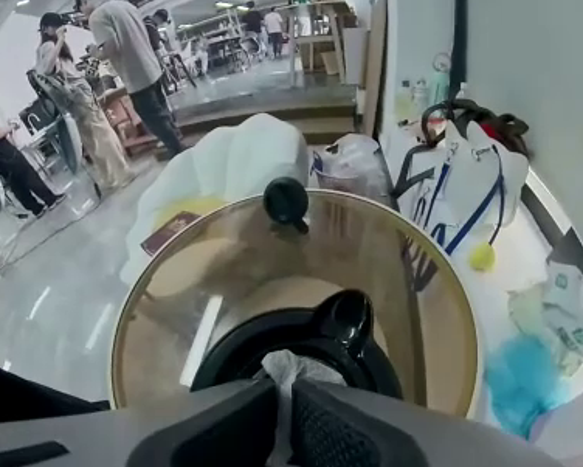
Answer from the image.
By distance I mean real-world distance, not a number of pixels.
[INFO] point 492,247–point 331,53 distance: 9.2 ft
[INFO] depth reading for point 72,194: 6.1 ft
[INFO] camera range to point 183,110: 7.8 ft
